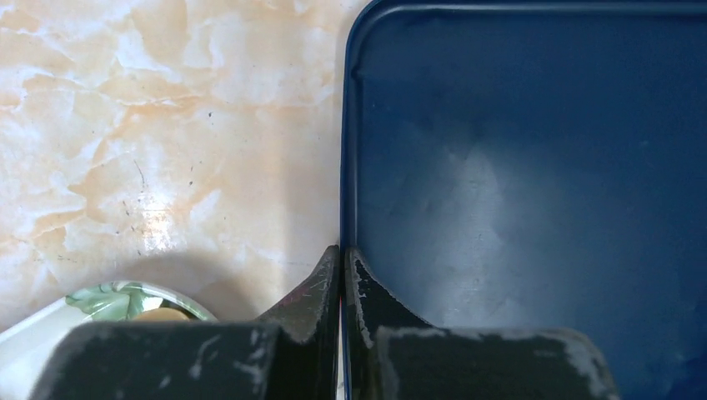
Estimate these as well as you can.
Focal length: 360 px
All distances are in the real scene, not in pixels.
The spot at pixel (x=102, y=295) from the spot at pixel (x=314, y=216), distance? Answer: The segment joining the spot at pixel (x=102, y=295) and the spot at pixel (x=314, y=216) has a length of 8.5 centimetres.
The spot at pixel (x=506, y=214) from the spot at pixel (x=678, y=19), distance? Answer: The segment joining the spot at pixel (x=506, y=214) and the spot at pixel (x=678, y=19) has a length of 10.0 centimetres.
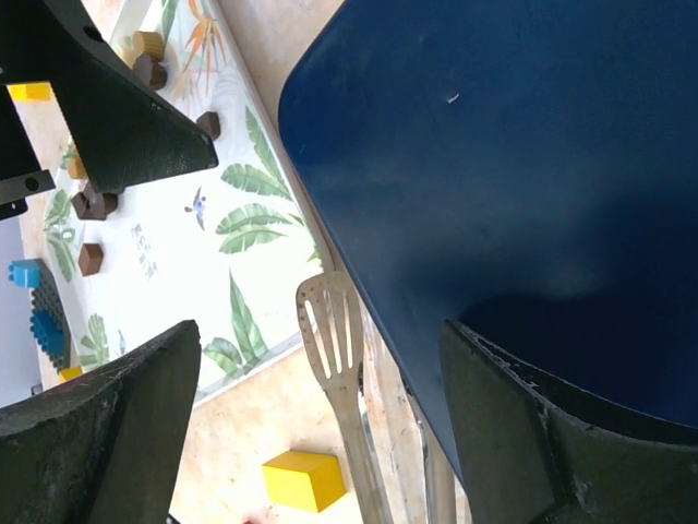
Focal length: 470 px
The spot at pixel (x=50, y=233) from the spot at pixel (x=80, y=385), distance? Answer: The segment joining the spot at pixel (x=50, y=233) and the spot at pixel (x=80, y=385) has a length of 60.8 centimetres.
The spot at pixel (x=163, y=238) from the spot at pixel (x=617, y=54), distance? Answer: The segment joining the spot at pixel (x=163, y=238) and the spot at pixel (x=617, y=54) has a length of 35.9 centimetres.
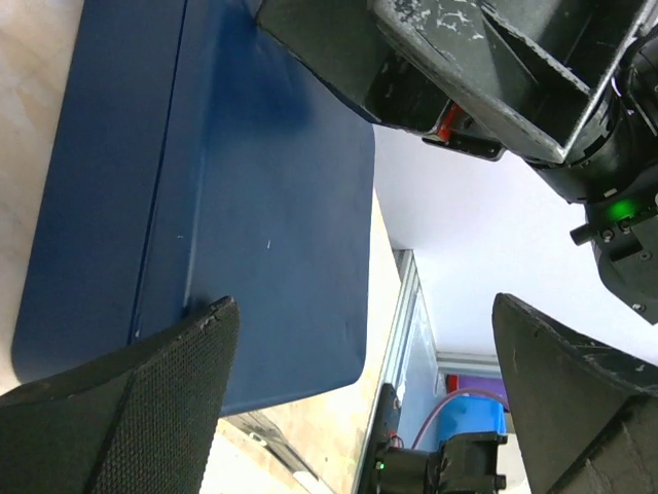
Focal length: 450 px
The spot at pixel (x=35, y=110) from the spot at pixel (x=16, y=223), distance? Answer: The segment joining the spot at pixel (x=35, y=110) and the spot at pixel (x=16, y=223) has a length of 4.2 centimetres.
The spot at pixel (x=377, y=103) from the spot at pixel (x=359, y=166), distance? Answer: The segment joining the spot at pixel (x=377, y=103) and the spot at pixel (x=359, y=166) has a length of 7.1 centimetres.
